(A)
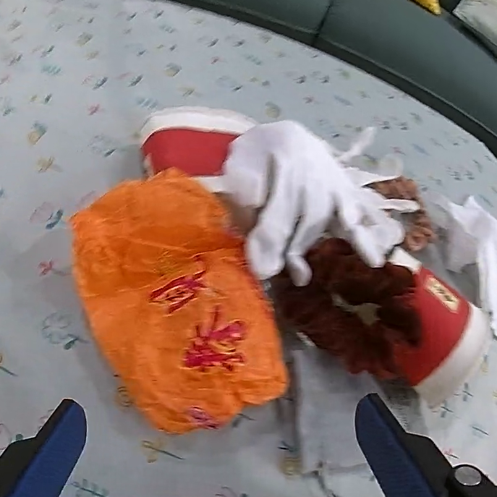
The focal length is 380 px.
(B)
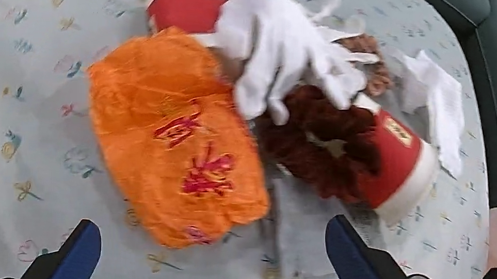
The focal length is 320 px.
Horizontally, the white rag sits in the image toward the right.
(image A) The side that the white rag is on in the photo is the right.
